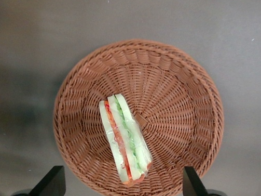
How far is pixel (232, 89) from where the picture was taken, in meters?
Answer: 0.37 meters
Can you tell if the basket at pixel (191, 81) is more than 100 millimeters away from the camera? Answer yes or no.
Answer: yes
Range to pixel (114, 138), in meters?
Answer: 0.32 meters
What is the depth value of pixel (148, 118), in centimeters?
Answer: 38 centimeters
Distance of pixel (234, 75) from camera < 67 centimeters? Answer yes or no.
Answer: yes
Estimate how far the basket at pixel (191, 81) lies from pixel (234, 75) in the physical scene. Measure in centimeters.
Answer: 9 centimeters
